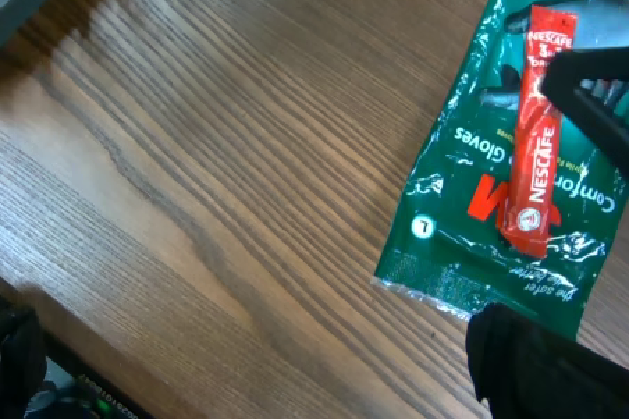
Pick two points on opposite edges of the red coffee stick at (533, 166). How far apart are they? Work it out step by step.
Real size ≈ 15.8 cm
Endpoints: (522, 252), (556, 9)
Apparent size = √((556 - 522)² + (252 - 9)²) = 245 px
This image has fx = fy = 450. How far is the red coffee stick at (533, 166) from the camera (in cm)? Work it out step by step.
Depth = focal length · real size / apparent size = 450 · 15.8 / 245 = 29.0 cm
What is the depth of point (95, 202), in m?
0.300
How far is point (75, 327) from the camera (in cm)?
29.7
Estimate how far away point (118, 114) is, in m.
0.302
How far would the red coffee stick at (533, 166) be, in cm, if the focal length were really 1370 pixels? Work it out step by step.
Depth = focal length · real size / apparent size = 1370 · 15.8 / 245 = 88.4 cm
